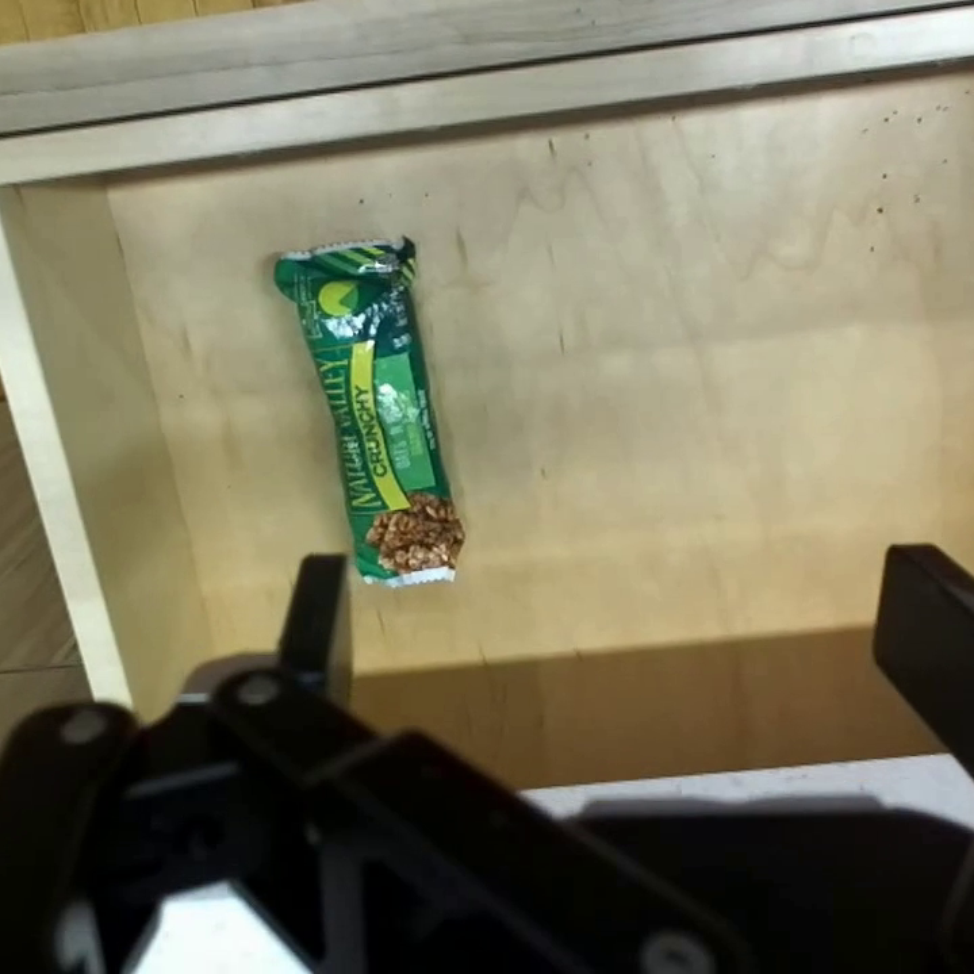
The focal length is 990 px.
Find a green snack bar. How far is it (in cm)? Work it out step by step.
Pixel: (378, 421)
Edges: (341, 245), (400, 585)
Span in the image = sqrt((400 - 341)^2 + (585 - 245)^2) = 345 px
Actual span ≈ 12.6 cm
Depth = focal length * actual span / span in the image = 990 * 12.6 / 345 = 36.2 cm
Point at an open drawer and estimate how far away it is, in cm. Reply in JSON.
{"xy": [705, 405], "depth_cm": 37.7}
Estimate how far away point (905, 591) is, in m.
0.15
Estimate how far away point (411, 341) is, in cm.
35.2
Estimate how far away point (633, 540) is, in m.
0.39
